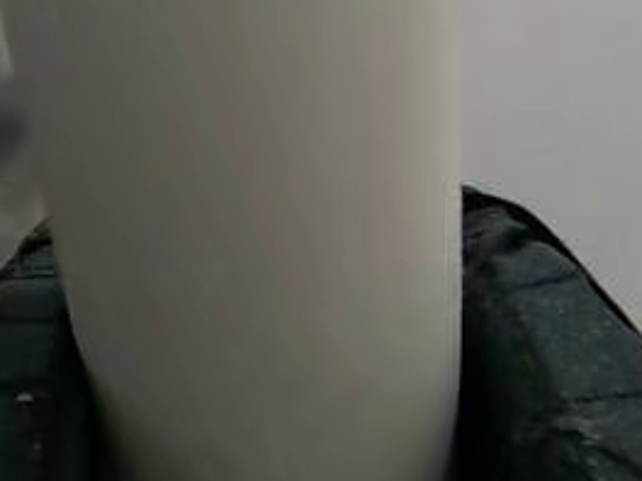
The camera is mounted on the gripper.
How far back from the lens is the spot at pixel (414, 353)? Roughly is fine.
Maybe 3 inches.
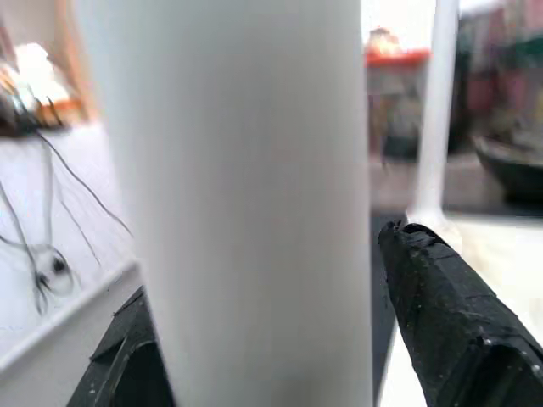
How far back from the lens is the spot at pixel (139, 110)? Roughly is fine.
Maybe 3 inches.
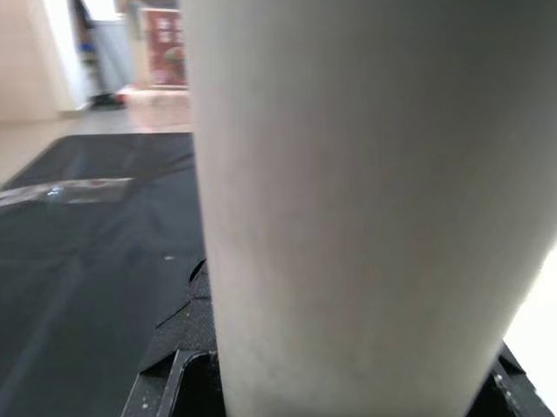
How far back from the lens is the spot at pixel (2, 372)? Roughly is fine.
Maybe 9 inches.
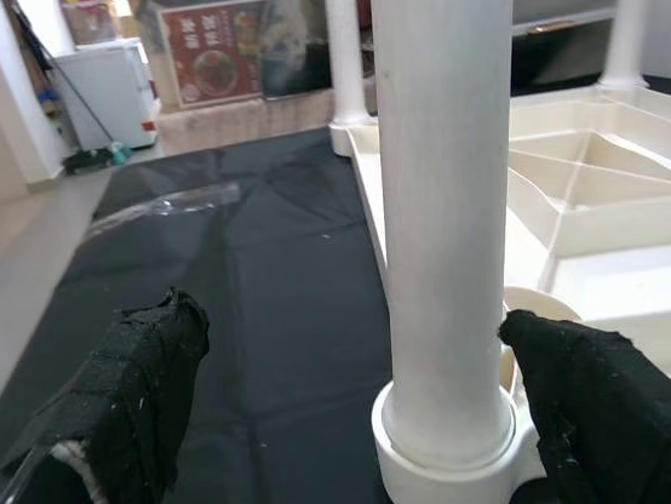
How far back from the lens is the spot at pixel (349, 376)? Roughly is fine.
Maybe 10 inches.
